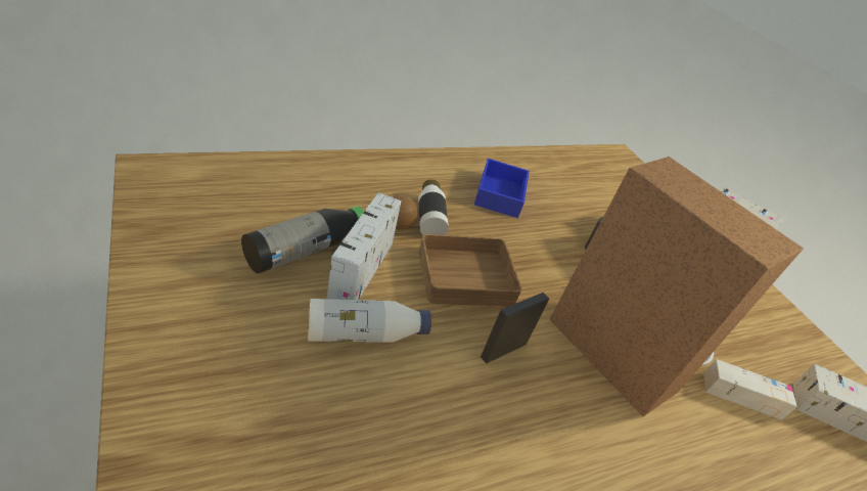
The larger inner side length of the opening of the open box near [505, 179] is 9.7 cm.
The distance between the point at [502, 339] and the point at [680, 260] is 21.7 cm.
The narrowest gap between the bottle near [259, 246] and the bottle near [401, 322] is 8.1 cm.
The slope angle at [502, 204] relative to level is 90°.
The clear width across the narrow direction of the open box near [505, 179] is 7.1 cm.
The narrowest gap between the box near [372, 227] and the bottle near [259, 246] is 0.9 cm.
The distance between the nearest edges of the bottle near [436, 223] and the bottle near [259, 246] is 8.2 cm.
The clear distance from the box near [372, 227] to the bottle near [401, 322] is 0.9 cm.
